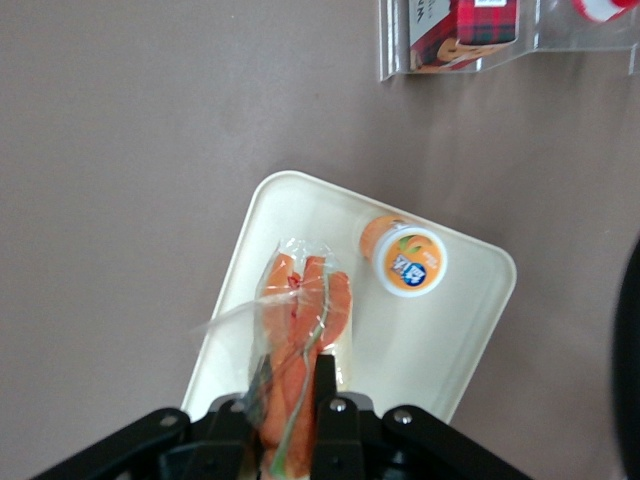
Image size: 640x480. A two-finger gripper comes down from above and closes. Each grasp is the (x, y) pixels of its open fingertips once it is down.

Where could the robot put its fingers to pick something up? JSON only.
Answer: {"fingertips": [[369, 288], [430, 217]]}

